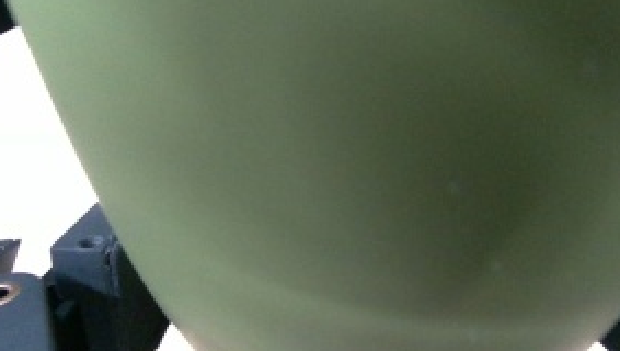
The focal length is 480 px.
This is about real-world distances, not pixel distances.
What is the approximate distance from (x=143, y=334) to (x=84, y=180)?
7.74 inches

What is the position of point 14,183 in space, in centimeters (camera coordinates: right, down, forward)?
(-15.7, 0.4, 25.8)

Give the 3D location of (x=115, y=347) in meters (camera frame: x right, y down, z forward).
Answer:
(-0.030, 0.026, 0.075)

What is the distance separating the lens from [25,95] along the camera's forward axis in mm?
305

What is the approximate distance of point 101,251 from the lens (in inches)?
2.75

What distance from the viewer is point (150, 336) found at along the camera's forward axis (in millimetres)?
82

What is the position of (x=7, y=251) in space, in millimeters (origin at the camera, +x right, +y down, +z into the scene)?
(-124, 31, 201)

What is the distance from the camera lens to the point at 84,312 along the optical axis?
0.07 m

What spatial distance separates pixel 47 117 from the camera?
0.29 meters

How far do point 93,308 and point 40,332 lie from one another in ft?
0.04

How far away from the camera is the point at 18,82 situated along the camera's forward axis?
0.32 metres

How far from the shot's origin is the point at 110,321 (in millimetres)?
74

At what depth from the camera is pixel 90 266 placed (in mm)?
70

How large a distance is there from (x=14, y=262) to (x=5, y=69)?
182mm

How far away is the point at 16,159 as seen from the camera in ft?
0.89
